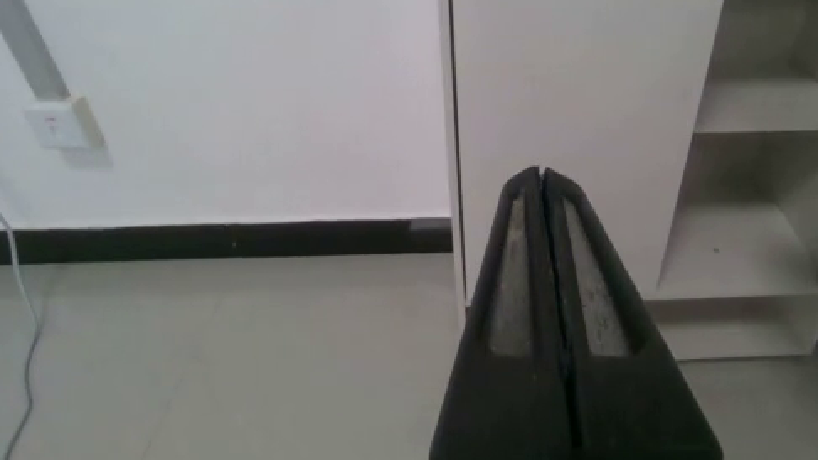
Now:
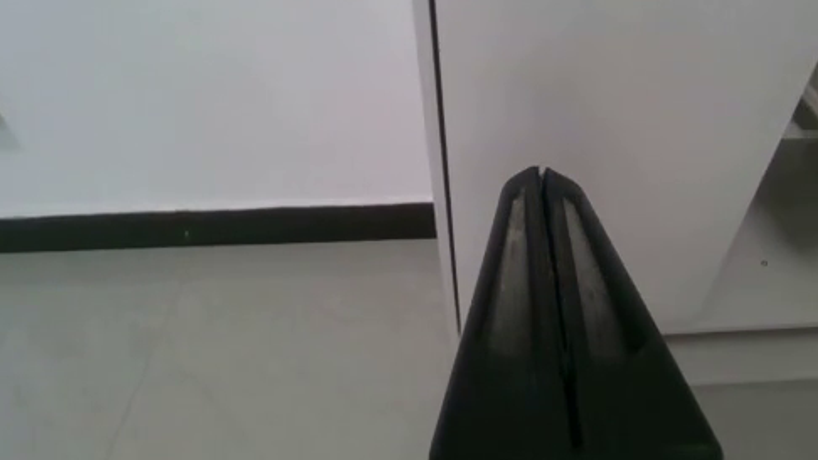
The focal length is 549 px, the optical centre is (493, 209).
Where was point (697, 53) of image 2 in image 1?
[629, 58]
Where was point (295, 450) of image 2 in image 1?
[328, 410]
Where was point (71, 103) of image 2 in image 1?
[161, 130]
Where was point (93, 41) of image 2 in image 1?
[188, 80]
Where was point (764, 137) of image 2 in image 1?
[683, 120]
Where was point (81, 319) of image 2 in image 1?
[144, 313]
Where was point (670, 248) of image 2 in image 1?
[627, 213]
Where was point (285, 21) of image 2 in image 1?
[336, 64]
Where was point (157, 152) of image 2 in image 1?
[222, 171]
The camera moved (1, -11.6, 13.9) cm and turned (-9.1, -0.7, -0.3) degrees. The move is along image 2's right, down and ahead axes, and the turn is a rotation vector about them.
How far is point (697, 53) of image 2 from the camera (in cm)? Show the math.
Same point in image 1: (629, 58)
Lens distortion: small
With the camera's turn undone = (629, 58) rotated by (9.1, 0.7, 0.3) degrees = (646, -41)
Disparity in y = -41 - 53 = -94 px
Pixels from centre = -41 - 209 = -250 px
Depth = (focal length * move down - pixels from centre * move ahead) / disparity = (549 * (-11.6) - (-250) * 13.9) / (-94) = (-6368.4 - (-3475)) / (-94) = -2893.4 / (-94) = 30.8 cm
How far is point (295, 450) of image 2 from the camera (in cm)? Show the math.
Same point in image 1: (328, 410)
Lens distortion: small
With the camera's turn undone = (328, 410) rotated by (9.1, 0.7, 0.3) degrees = (341, 314)
Disparity in y = 314 - 450 = -136 px
Pixels from centre = 314 - 209 = 105 px
Depth = (focal length * move down - pixels from centre * move ahead) / disparity = (549 * (-11.6) - 105 * 13.9) / (-136) = (-6368.4 - 1459.5) / (-136) = -7827.9 / (-136) = 57.6 cm
